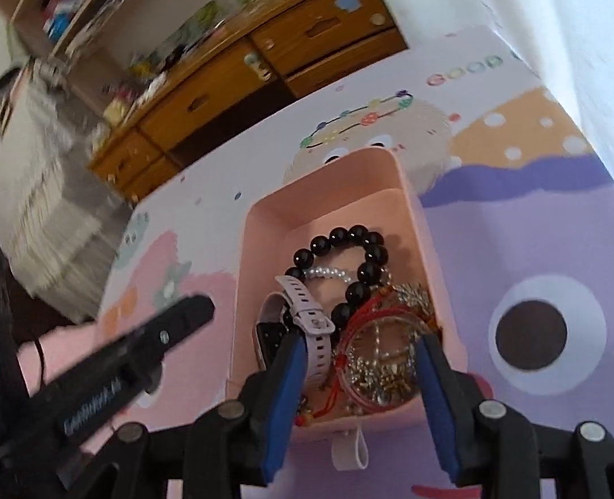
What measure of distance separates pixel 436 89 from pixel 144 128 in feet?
3.25

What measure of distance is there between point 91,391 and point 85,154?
4.871 feet

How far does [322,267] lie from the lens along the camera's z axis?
25.2 cm

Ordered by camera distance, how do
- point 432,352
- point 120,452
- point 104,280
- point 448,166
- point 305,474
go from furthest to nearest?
point 104,280 > point 448,166 > point 305,474 > point 432,352 > point 120,452

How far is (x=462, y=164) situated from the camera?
234mm

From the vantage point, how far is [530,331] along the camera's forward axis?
15.3 cm

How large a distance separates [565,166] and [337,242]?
0.566 ft

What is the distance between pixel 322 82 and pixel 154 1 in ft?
3.06

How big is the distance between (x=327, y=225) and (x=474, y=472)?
9.18 inches

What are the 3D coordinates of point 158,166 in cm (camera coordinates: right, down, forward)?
(-53.8, -29.0, 113.5)

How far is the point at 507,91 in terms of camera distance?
24.3cm

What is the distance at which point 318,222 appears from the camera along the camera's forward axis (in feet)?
0.94

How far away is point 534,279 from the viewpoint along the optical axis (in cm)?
16.4

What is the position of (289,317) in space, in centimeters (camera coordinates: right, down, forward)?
(-1.2, 4.6, 23.4)

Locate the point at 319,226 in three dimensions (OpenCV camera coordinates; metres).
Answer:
(0.010, -0.019, 0.285)

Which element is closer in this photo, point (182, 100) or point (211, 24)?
point (182, 100)

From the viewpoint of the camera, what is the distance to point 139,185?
1222mm

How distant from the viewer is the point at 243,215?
0.37 m

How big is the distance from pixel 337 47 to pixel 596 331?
2.734ft

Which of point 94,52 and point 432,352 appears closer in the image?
point 432,352

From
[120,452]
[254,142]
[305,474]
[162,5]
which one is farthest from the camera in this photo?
[162,5]

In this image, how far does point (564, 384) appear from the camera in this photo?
12.8cm

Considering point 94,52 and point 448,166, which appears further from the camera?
point 94,52
